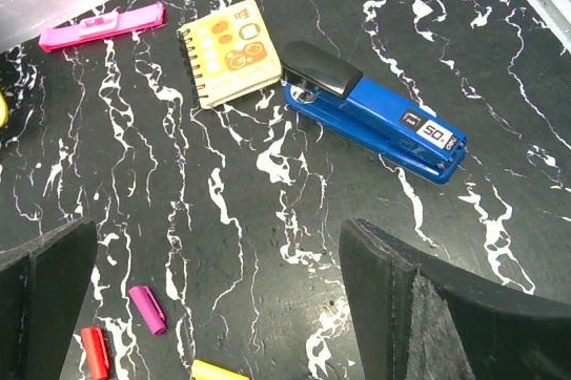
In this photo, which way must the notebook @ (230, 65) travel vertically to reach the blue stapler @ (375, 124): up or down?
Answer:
Down.
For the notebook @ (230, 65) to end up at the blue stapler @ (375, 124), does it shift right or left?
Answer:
Right.
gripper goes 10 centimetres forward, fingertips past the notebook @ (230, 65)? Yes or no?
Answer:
No.
